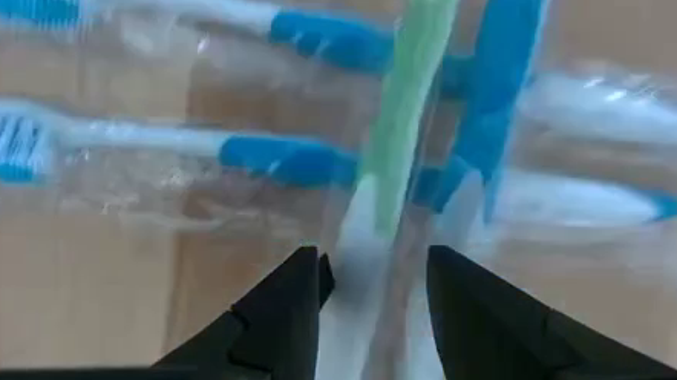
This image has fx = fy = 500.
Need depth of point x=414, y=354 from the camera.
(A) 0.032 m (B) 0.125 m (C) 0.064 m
B
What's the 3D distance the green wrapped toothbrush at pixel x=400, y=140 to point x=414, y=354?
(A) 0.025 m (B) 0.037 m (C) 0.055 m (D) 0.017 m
C
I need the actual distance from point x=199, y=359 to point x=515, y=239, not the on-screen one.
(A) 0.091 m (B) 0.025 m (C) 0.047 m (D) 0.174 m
A
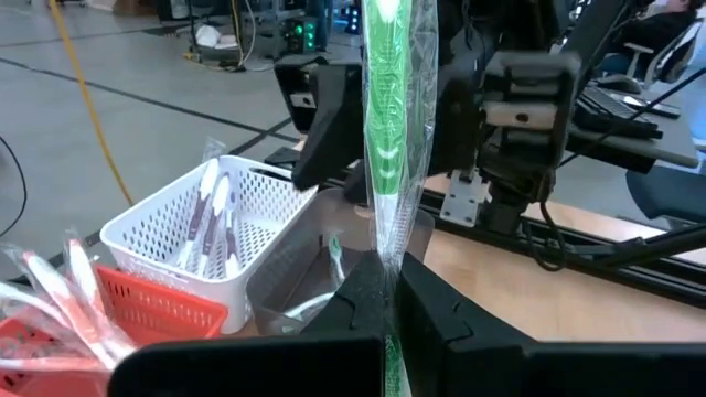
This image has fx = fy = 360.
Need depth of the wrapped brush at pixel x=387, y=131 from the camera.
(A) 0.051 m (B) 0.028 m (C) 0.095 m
C
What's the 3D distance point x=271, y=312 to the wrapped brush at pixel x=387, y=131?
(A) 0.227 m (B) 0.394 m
A
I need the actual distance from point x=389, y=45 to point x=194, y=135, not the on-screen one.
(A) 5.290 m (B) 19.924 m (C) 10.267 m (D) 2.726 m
D
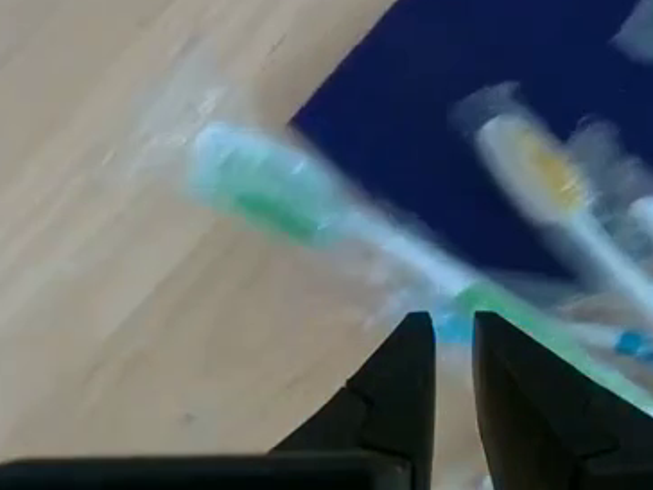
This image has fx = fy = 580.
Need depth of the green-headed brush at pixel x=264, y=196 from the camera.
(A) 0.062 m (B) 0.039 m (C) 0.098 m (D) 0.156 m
D
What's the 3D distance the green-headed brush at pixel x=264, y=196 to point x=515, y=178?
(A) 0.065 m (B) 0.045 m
A
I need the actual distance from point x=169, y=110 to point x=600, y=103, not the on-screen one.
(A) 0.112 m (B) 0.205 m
A
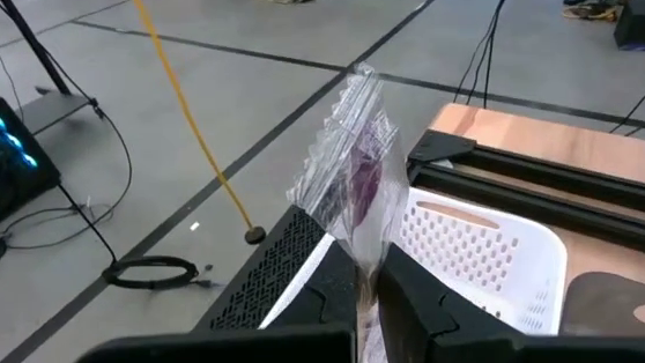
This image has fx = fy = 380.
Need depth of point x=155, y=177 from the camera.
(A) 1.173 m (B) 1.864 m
B
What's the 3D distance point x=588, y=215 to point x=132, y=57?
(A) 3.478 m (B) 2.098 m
A
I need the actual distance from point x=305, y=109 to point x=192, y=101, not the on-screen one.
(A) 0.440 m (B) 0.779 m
B
